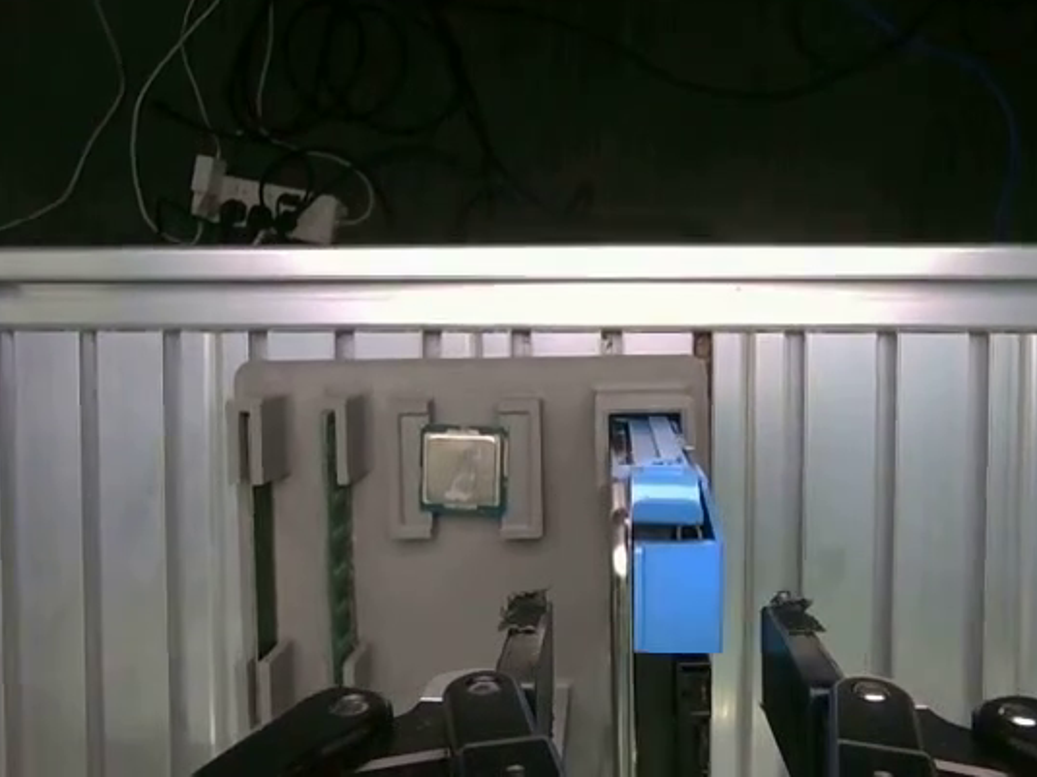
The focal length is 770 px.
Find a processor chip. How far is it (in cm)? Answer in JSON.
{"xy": [464, 458], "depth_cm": 32.1}
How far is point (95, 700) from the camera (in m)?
0.350
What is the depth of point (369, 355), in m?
0.339
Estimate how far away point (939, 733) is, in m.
0.102
